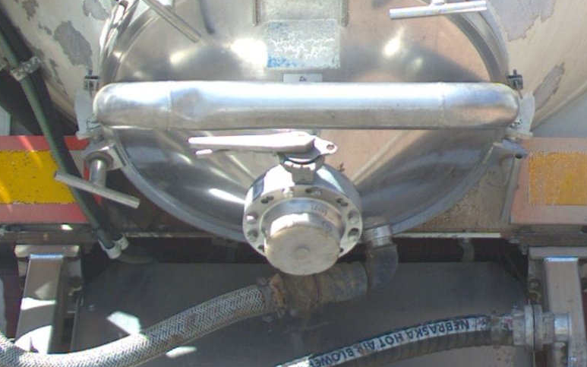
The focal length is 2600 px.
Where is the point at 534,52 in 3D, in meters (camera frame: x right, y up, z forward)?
(0.50, 0.27, 5.37)

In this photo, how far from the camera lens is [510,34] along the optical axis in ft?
17.4

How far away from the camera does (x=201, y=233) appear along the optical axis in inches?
228

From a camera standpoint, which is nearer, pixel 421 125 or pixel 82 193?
pixel 421 125

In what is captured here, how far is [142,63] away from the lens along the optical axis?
5336 mm

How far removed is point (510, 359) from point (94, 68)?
1.07 meters

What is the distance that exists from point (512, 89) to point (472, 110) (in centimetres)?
10

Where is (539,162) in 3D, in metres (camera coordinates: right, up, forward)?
(0.54, 0.05, 5.67)

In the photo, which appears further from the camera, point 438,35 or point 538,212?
point 538,212

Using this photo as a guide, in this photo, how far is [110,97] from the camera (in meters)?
5.54

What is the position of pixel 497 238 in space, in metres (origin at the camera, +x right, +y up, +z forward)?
(0.46, -0.12, 5.88)

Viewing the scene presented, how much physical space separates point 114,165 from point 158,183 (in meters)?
0.28

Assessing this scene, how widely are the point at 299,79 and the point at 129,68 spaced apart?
1.55 ft

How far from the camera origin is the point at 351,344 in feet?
19.0

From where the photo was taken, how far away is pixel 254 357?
5.70 metres

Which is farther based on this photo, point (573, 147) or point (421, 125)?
point (573, 147)

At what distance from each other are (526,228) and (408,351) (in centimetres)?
43

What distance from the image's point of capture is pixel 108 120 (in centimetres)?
505

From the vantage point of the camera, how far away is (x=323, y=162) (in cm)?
508

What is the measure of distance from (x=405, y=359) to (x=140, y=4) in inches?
38.2

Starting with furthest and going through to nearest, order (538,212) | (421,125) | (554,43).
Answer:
(538,212)
(554,43)
(421,125)

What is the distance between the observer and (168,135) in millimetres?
5543

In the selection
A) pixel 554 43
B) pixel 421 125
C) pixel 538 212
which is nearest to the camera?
pixel 421 125
